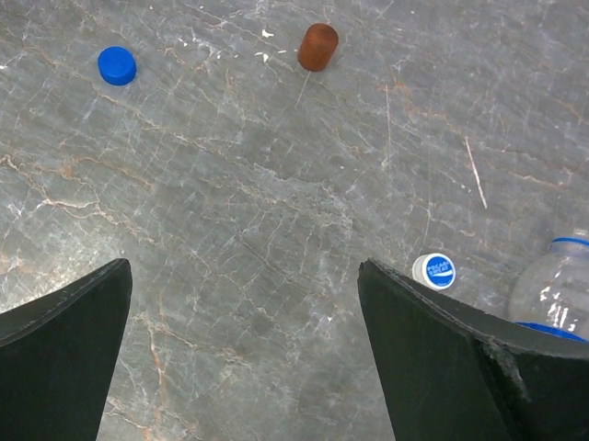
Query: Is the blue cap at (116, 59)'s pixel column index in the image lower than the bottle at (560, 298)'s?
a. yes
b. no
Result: a.
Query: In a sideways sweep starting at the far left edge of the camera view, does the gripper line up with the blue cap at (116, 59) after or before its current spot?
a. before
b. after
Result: a.
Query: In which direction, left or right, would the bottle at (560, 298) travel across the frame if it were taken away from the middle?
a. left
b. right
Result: b.
